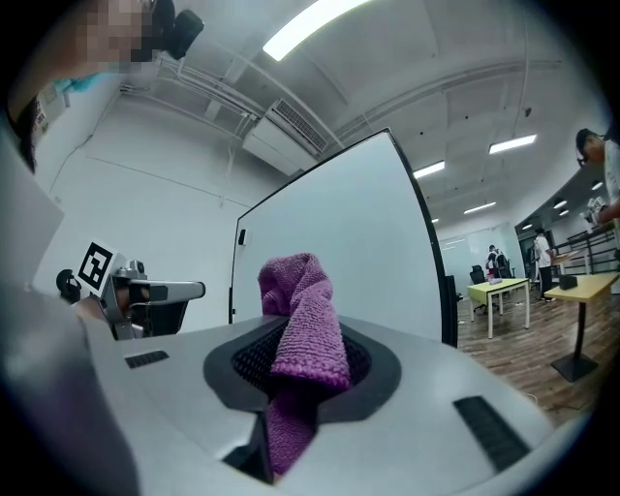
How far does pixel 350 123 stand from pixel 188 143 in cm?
222.3

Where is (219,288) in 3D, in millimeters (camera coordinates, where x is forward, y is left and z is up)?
(1295, 859, -435)

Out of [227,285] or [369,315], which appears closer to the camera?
[369,315]

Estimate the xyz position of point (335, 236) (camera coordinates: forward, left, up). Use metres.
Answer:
(0.537, -0.109, 0.027)

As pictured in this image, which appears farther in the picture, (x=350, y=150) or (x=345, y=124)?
(x=345, y=124)

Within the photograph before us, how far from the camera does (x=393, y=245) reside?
1.307 ft

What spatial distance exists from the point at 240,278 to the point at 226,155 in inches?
65.24

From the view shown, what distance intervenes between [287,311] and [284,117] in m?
1.918

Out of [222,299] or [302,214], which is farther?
[222,299]

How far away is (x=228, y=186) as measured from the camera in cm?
158.3

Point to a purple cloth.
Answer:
[305,325]

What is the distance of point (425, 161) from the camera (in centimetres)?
256.1

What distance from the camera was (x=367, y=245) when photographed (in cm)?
45.3

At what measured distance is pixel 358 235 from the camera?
1.568ft

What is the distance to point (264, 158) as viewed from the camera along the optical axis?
6.024 feet

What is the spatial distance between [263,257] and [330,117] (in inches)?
88.88

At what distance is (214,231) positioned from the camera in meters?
1.386

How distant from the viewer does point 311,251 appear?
0.598 meters
